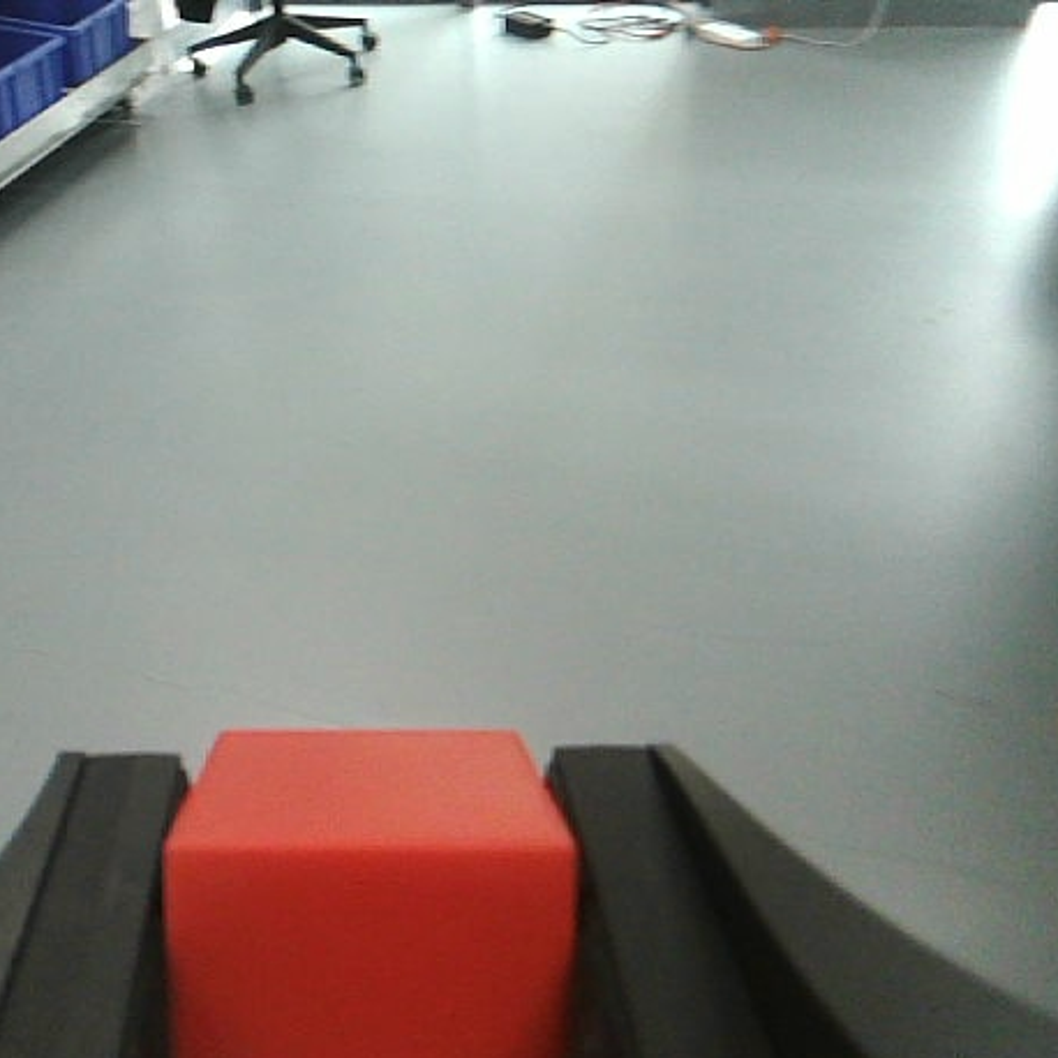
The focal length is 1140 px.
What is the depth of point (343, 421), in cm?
207.8
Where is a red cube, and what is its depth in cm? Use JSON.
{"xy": [370, 911], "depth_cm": 9.6}
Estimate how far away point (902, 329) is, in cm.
221.7
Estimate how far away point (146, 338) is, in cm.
209.1
